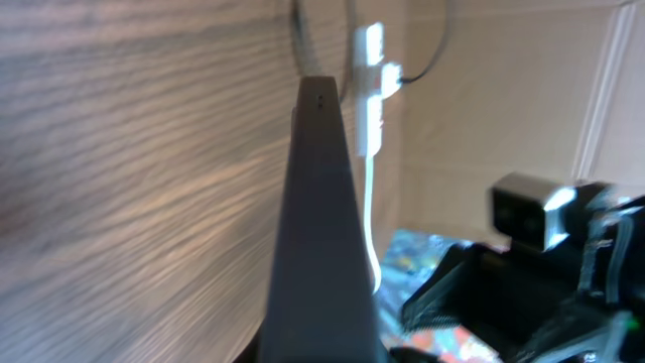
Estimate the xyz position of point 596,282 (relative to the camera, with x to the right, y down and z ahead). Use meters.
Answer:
(0.191, 0.071, 0.227)

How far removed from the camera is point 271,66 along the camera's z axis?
30.7cm

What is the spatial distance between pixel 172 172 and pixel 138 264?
0.061 meters

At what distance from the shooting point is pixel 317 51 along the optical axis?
39.2 centimetres

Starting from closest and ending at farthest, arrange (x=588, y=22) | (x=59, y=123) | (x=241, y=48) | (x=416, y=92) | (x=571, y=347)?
(x=59, y=123), (x=571, y=347), (x=241, y=48), (x=588, y=22), (x=416, y=92)

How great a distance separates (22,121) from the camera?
140 millimetres

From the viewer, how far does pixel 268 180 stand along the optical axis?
0.323 meters

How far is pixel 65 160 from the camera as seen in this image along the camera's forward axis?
0.157 metres

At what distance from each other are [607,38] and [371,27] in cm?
57.2

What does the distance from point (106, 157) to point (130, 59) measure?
5.6 cm

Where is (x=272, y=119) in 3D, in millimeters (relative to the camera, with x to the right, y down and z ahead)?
(-50, -61, 318)

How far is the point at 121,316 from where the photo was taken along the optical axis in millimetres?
193

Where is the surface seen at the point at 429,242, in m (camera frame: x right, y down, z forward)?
(0.341, 0.194, 1.052)

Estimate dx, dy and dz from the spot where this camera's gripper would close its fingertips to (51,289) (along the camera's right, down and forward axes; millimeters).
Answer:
(-131, 19, 62)

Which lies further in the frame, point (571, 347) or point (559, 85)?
point (559, 85)

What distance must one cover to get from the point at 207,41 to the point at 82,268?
163 millimetres

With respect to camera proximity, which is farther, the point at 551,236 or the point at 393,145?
the point at 393,145

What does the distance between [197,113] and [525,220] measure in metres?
0.235

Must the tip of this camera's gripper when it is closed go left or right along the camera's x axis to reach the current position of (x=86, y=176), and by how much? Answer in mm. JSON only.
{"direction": "left", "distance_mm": 121}

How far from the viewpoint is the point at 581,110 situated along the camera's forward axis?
0.749m

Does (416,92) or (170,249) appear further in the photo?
(416,92)

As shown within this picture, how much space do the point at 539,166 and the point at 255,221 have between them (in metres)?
0.804

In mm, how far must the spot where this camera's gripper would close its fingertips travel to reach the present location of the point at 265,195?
234

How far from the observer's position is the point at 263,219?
32.2 cm

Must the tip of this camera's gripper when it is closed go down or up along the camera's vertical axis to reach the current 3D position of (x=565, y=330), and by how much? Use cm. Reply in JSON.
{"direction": "down", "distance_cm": 4.9}

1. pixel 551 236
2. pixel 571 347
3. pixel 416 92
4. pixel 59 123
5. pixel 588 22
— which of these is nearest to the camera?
pixel 59 123

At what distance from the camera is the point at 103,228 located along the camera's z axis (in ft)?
0.581
